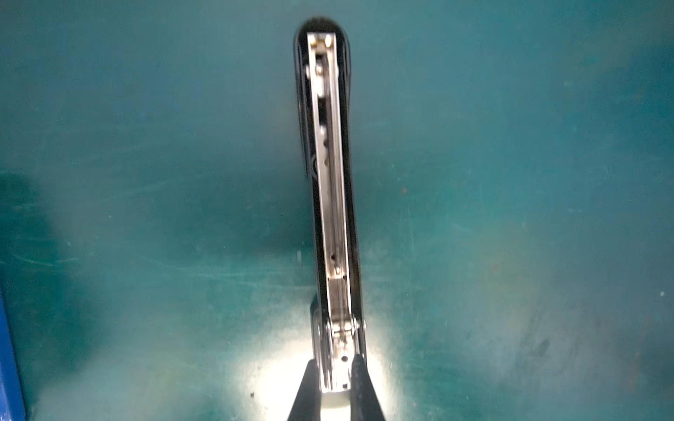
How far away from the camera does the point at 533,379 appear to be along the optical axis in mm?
167

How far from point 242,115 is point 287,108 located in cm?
2.6

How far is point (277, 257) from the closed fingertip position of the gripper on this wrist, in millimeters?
70

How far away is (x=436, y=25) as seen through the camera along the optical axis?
141 mm

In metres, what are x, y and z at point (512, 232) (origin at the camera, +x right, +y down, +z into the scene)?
(0.119, 0.004, 0.156)

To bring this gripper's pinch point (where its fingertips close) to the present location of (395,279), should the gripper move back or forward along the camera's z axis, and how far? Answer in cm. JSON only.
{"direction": "forward", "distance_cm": 5.9}

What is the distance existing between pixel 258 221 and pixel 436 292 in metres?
0.122

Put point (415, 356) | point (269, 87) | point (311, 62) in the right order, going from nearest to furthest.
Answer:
1. point (311, 62)
2. point (269, 87)
3. point (415, 356)

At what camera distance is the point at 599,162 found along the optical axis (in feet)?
0.514

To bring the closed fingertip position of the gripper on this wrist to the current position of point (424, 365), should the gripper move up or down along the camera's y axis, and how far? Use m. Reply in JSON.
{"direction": "down", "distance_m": 0.037}

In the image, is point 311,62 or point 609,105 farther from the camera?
point 609,105

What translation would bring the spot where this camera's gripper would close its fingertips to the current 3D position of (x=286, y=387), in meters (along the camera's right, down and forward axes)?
(-0.029, 0.047, 0.059)

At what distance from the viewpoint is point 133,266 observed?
0.457 feet

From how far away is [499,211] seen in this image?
15.4 cm

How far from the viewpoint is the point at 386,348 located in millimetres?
156

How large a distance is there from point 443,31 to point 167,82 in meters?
0.163

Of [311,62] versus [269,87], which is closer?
[311,62]

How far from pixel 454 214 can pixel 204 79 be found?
0.552 feet

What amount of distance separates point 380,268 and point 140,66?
17.6cm

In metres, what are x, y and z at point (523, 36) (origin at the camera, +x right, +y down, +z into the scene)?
(0.117, -0.110, 0.146)

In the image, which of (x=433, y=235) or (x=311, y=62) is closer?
(x=311, y=62)

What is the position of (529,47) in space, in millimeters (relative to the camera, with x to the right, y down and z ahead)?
(122, -104, 147)

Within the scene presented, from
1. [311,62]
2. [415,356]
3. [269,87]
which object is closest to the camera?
[311,62]

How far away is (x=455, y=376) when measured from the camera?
0.162 meters

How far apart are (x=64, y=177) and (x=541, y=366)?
0.323 meters

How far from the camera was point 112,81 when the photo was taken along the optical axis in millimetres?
130

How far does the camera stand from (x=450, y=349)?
6.29 inches
